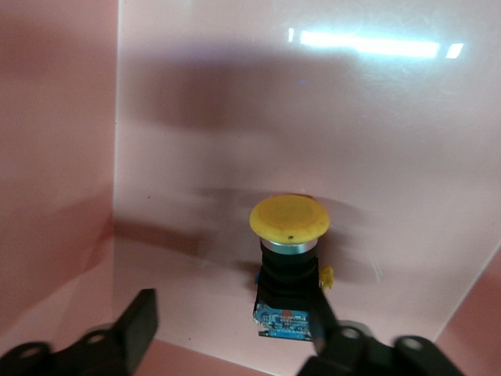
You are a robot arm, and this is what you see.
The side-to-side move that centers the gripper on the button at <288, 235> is 2.7 centimetres right.
